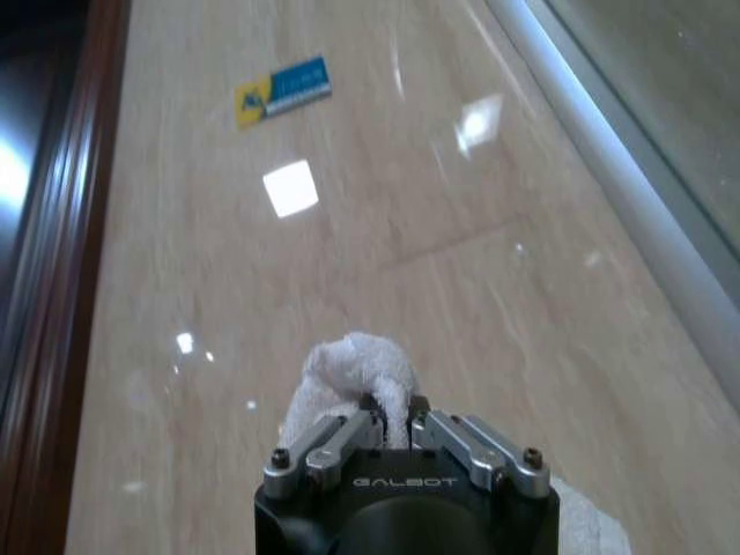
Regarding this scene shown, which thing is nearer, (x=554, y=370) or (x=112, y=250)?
(x=554, y=370)

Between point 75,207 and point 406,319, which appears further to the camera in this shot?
point 75,207

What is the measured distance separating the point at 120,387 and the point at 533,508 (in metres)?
0.331

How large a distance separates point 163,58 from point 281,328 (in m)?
0.385

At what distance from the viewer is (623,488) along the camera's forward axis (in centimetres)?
23.6

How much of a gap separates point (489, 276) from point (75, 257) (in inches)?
15.28

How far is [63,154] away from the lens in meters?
0.431

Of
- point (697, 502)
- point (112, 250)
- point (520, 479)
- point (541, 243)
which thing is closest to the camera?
point (520, 479)

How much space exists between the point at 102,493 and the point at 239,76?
366 mm

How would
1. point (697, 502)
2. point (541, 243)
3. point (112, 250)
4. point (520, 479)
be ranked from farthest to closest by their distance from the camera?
point (112, 250) → point (541, 243) → point (697, 502) → point (520, 479)

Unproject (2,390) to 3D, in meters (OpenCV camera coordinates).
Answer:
(-0.318, 0.069, 0.319)

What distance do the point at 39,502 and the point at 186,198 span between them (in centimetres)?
22.9

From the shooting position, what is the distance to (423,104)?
401 mm

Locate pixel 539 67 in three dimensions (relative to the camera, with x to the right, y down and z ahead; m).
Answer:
(0.172, -0.168, 0.389)

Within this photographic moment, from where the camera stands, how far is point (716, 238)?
0.257 meters

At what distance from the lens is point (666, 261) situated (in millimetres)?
279

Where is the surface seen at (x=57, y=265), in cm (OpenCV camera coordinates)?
(-30.7, -1.3, 36.0)

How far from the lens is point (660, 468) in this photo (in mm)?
238

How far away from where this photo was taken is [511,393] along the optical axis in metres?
0.269

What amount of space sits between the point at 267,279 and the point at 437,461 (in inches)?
9.39

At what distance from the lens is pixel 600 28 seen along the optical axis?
340mm

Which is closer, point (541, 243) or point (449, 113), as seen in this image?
point (541, 243)

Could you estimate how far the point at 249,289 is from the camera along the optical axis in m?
0.337
